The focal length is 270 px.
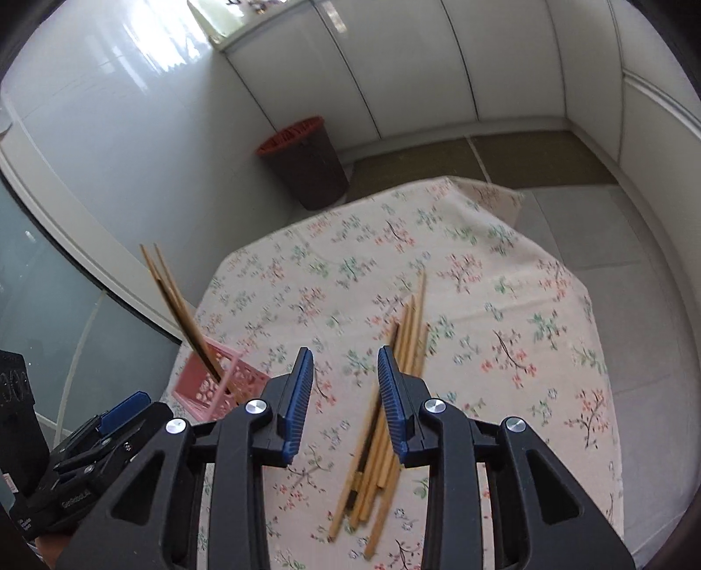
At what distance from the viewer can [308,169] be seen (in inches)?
33.22

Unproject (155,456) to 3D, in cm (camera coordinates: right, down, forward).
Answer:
(-5.1, 4.5, 4.9)

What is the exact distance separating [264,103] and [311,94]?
201mm

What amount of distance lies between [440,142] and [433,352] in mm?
994

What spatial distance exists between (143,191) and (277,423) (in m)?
0.688

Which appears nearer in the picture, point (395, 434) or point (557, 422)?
point (395, 434)

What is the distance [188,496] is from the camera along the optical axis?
4.5 cm

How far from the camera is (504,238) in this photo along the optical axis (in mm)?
281

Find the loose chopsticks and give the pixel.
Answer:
(380, 422)

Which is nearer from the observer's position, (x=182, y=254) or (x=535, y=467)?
(x=535, y=467)

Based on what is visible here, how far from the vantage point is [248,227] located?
83.4 centimetres

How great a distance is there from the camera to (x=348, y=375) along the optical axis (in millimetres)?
279

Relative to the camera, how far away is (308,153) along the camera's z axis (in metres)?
0.792

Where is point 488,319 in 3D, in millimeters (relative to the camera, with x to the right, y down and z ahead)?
(144, 29, 245)

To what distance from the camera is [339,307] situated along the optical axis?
0.337 m

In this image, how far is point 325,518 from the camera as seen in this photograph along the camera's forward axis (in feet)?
0.630

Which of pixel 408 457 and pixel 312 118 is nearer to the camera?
pixel 408 457

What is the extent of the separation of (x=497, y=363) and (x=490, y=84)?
98.5 cm
